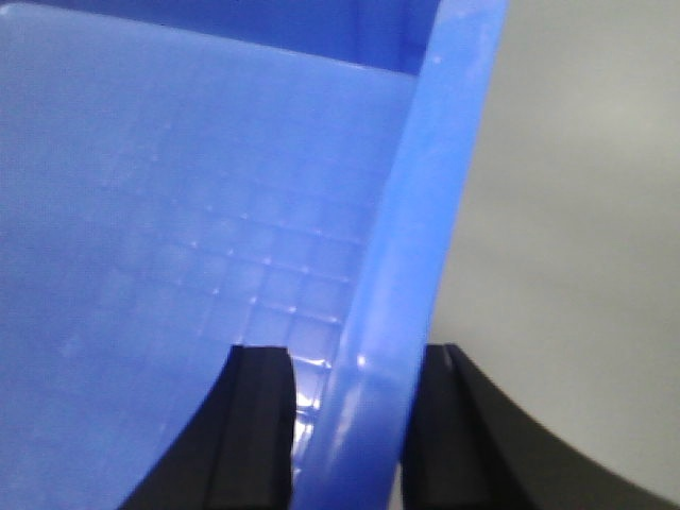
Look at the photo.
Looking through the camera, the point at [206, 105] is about 30.1 centimeters away.
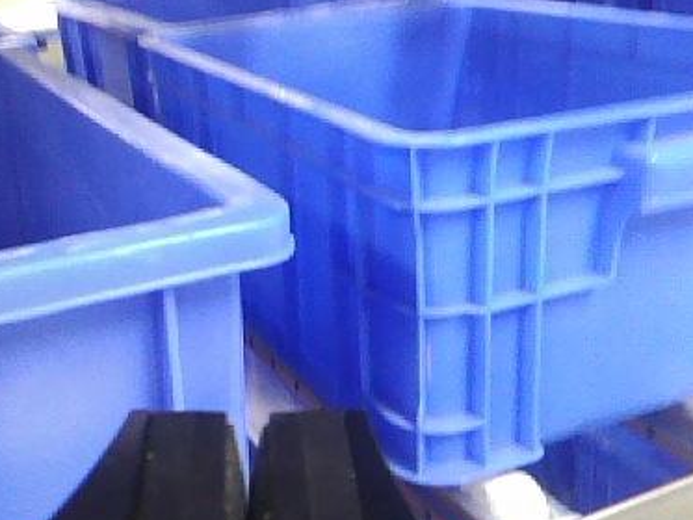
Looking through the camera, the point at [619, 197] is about 41.5 centimeters away.
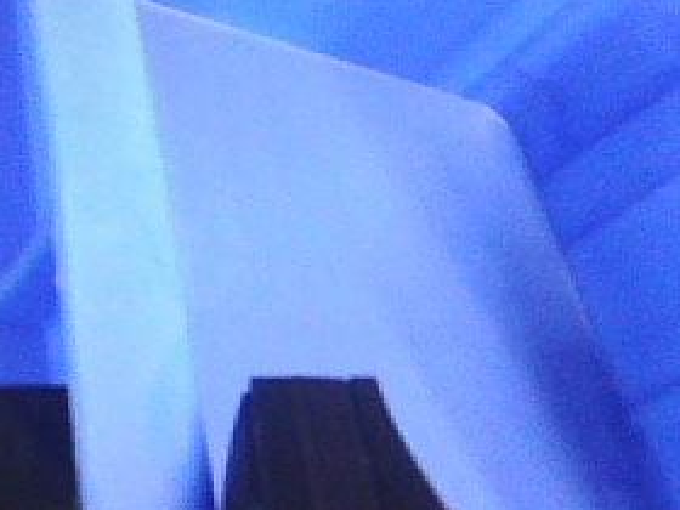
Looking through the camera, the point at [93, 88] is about 11.2 centimeters away.
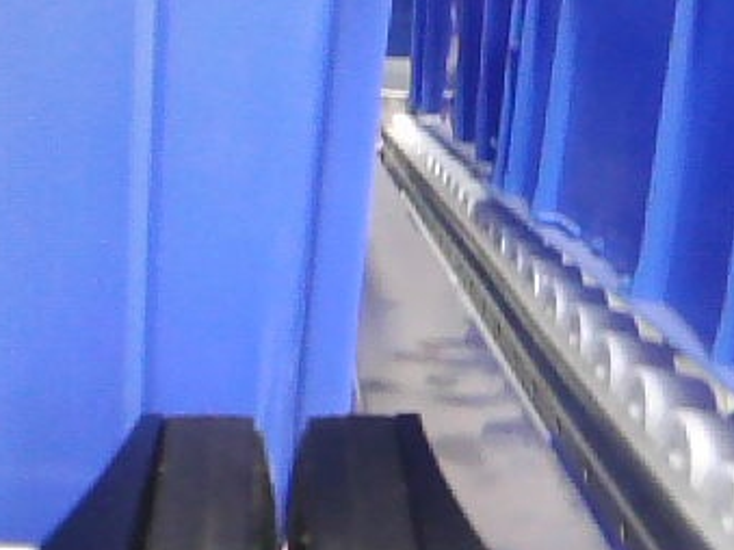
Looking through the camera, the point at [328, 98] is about 19.8 centimeters away.
